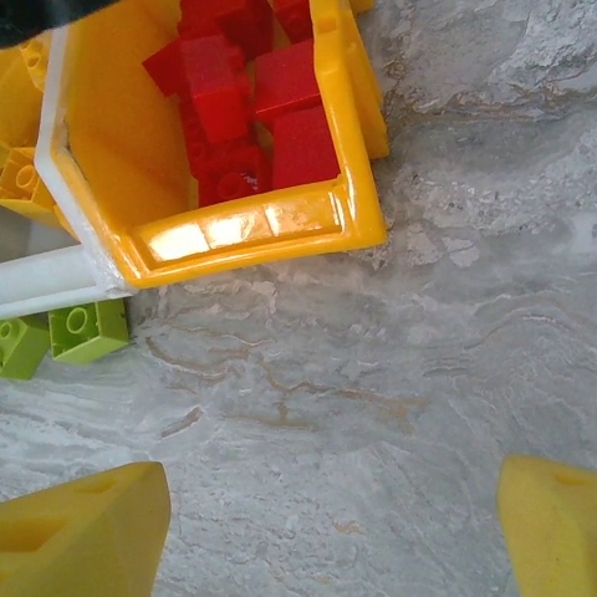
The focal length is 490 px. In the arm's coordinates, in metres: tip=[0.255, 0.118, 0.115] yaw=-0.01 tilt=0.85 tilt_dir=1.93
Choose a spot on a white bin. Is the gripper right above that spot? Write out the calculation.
White bin: pixel (15, 290)
Spot straight below the gripper: (435, 474)
Gap right in the image ≈ -0.192 m
Gap up in the image ≈ 0.088 m
Image right, in the arm's axes = (cos(yaw), sin(yaw)) = (cos(-0.01), sin(-0.01)) = (1.000, -0.010)
Image up, in the arm's axes = (-sin(yaw), cos(yaw)) = (0.010, 1.000)
Move = gap right × image right + gap up × image up = -0.192 × (1.000, -0.010) + 0.088 × (0.010, 1.000) = (-0.191, 0.090) m
New position = tip + move = (0.255, 0.118) + (-0.191, 0.090) = (0.064, 0.208) m
Length of the move = √((-0.191)² + 0.090²) = 0.211 m
Lined up (within 0.02 m)? 0.211 ≥ 0.02, so no
